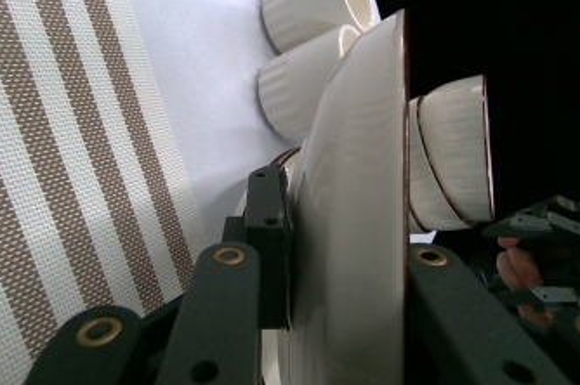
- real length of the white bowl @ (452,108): 9.9 centimetres.
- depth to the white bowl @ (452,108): 26.8 centimetres.
